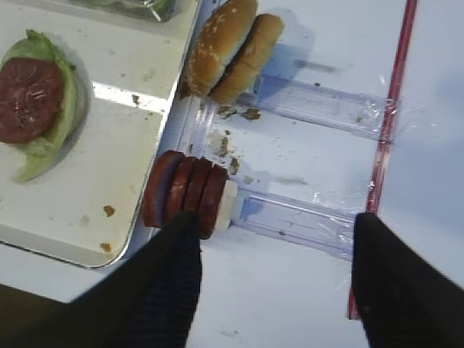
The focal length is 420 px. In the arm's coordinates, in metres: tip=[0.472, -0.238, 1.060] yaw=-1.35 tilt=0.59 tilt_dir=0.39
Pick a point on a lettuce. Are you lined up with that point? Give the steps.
Lettuce: pixel (40, 150)
Where the gripper would land: (304, 214)
Gap right in the image ~ -0.226 m
Gap up in the image ~ 0.053 m
Image right, in the arm's axes = (cos(yaw), sin(yaw)) = (cos(-1.35), sin(-1.35)) = (0.219, -0.976)
Image up, in the arm's axes = (-sin(yaw), cos(yaw)) = (0.976, 0.219)
Move = gap right * image right + gap up * image up = -0.226 * (0.219, -0.976) + 0.053 * (0.976, 0.219) = (0.002, 0.232) m
Goal = tip + move = (0.472, -0.238) + (0.002, 0.232) = (0.474, -0.006) m
Distance to move = sqrt(0.002**2 + 0.232**2) = 0.232 m
Lined up (within 0.02 m)? 0.232 >= 0.02, so no
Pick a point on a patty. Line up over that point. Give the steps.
Patty: pixel (31, 82)
Where the gripper would land: (304, 214)
Gap right in the image ~ -0.240 m
Gap up in the image ~ 0.114 m
Image right, in the arm's axes = (cos(yaw), sin(yaw)) = (cos(-1.35), sin(-1.35)) = (0.219, -0.976)
Image up, in the arm's axes = (-sin(yaw), cos(yaw)) = (0.976, 0.219)
Move = gap right * image right + gap up * image up = -0.240 * (0.219, -0.976) + 0.114 * (0.976, 0.219) = (0.059, 0.259) m
Goal = tip + move = (0.472, -0.238) + (0.059, 0.259) = (0.531, 0.021) m
Distance to move = sqrt(0.059**2 + 0.259**2) = 0.266 m
Lined up before the move (within 0.02 m)? 0.266 >= 0.02, so no
